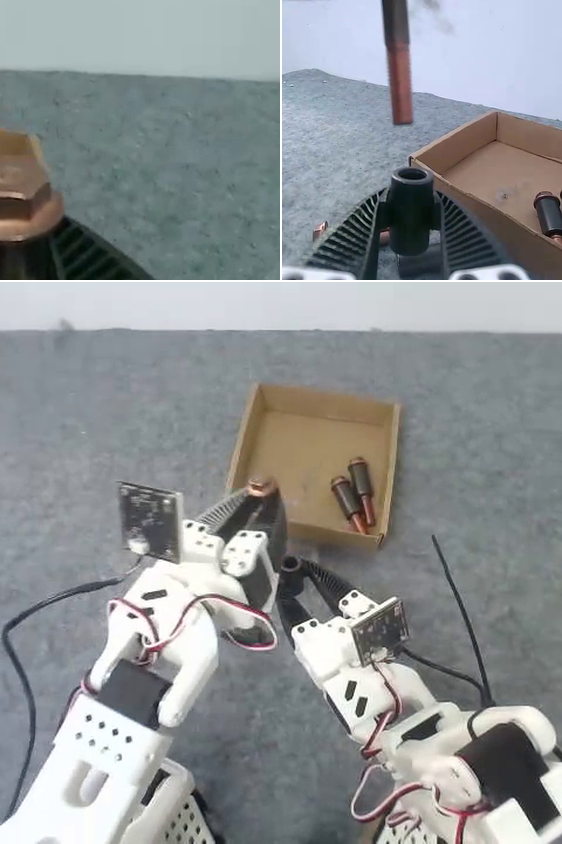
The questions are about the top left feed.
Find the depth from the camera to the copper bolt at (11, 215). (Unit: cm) 10.6
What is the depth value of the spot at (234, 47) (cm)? 65.8
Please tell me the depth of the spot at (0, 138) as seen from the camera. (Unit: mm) 364
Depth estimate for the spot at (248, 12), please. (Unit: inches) 24.9
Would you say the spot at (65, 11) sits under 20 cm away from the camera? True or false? False
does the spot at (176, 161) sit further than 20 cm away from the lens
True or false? True
